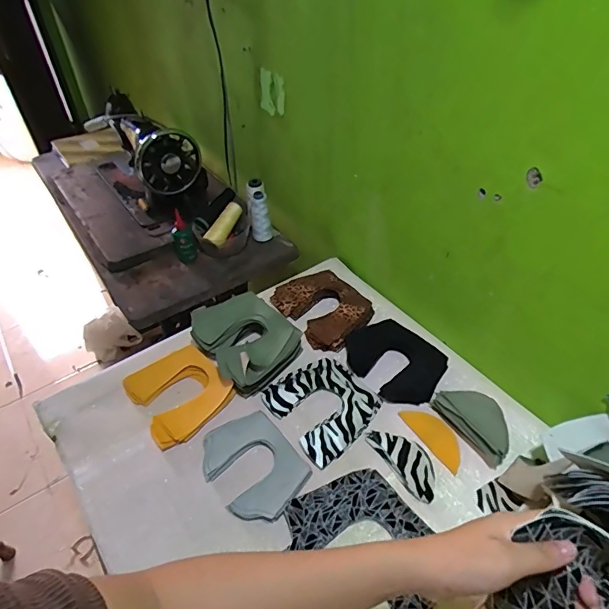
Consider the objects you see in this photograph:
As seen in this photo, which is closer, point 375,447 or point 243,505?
point 243,505

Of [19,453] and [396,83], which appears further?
[19,453]

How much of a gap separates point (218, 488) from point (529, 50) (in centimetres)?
64.3

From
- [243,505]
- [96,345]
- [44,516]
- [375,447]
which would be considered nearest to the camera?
[243,505]

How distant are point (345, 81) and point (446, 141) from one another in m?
0.23

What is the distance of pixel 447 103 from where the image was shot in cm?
58.6

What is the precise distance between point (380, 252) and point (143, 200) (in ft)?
1.91

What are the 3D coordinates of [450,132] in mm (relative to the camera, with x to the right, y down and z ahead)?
(193, -228, 598)

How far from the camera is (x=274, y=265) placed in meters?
1.00

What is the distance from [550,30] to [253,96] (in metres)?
0.65

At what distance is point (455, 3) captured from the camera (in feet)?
1.71

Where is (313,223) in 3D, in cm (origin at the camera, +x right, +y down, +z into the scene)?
(2.0, -17.4, 97.0)

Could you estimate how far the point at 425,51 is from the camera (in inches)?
22.75

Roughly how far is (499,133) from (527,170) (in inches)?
2.24

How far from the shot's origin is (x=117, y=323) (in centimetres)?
164.0

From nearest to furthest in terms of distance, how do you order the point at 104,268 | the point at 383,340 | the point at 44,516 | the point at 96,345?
the point at 383,340
the point at 104,268
the point at 44,516
the point at 96,345

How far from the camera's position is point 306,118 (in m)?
0.87

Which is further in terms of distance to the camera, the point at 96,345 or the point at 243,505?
the point at 96,345

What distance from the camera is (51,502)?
1.37 m

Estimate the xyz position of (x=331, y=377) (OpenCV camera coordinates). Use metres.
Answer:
(0.044, 0.119, 0.732)

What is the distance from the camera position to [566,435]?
577mm

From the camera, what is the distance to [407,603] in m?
0.50

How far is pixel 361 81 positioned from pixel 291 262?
1.373ft
